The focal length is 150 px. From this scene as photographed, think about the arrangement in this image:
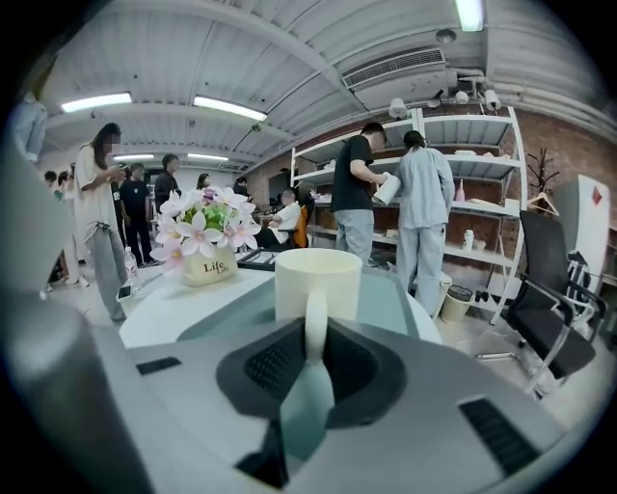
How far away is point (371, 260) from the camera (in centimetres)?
195.0

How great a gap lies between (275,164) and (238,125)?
1766mm

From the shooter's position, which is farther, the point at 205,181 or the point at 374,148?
the point at 205,181

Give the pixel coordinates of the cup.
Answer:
(317,281)

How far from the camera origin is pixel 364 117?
6.645 ft

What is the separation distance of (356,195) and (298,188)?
2021 millimetres

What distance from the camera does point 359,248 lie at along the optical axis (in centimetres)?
112.0

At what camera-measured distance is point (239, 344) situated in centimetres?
7.6

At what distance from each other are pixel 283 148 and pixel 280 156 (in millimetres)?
474

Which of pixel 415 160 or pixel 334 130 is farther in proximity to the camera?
pixel 334 130

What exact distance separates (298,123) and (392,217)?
310.9 centimetres

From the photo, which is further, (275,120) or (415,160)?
(275,120)

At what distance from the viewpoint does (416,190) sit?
2.825 feet

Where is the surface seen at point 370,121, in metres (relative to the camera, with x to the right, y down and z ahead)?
(1.054, -2.246, 2.041)

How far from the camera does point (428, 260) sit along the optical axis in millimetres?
867

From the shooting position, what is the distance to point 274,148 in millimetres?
4290

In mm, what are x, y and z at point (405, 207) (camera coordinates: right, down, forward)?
(684, -278, 945)

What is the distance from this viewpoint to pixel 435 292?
88.6cm
